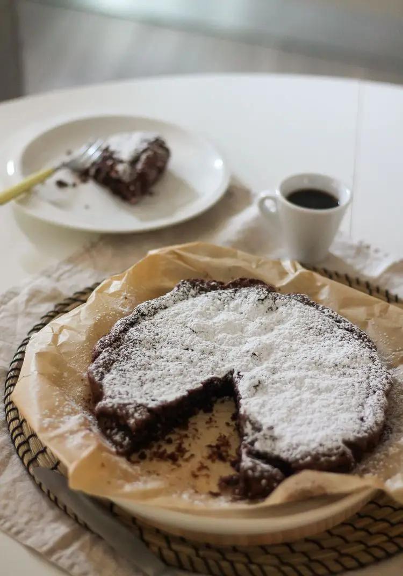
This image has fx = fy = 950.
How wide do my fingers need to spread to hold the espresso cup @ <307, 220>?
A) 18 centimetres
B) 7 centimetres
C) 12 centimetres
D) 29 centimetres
B) 7 centimetres
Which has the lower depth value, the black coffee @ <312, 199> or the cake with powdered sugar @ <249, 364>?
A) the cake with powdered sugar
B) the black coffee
A) the cake with powdered sugar
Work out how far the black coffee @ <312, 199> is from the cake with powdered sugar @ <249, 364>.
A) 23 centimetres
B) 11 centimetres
A) 23 centimetres
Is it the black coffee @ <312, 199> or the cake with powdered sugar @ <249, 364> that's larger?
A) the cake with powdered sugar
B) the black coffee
A) the cake with powdered sugar
